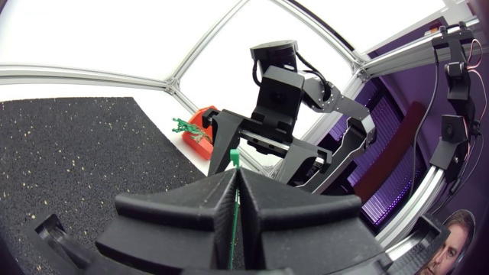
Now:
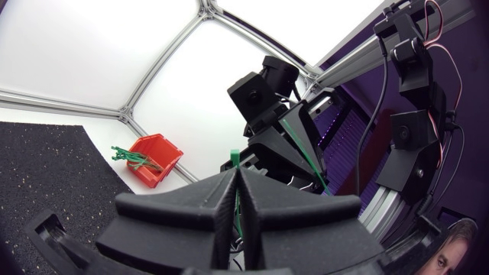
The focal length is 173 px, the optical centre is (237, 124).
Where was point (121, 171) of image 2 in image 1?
[179, 144]
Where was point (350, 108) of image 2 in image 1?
[381, 95]
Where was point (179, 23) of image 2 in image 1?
out of view
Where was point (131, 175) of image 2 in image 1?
[187, 147]
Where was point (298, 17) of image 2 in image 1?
[355, 6]
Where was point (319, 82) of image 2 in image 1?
[366, 68]
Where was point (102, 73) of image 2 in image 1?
[152, 44]
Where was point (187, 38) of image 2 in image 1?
[238, 13]
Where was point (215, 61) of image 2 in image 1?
[268, 37]
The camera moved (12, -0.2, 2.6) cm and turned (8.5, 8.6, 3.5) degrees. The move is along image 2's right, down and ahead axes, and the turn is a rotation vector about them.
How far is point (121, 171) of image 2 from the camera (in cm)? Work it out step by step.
In image 1: (179, 144)
Lens distortion: too large to triangulate
Estimated depth ≈ 47.4 cm
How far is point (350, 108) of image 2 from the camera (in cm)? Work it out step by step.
In image 1: (381, 95)
Lens distortion: too large to triangulate
Estimated depth ≈ 236.2 cm
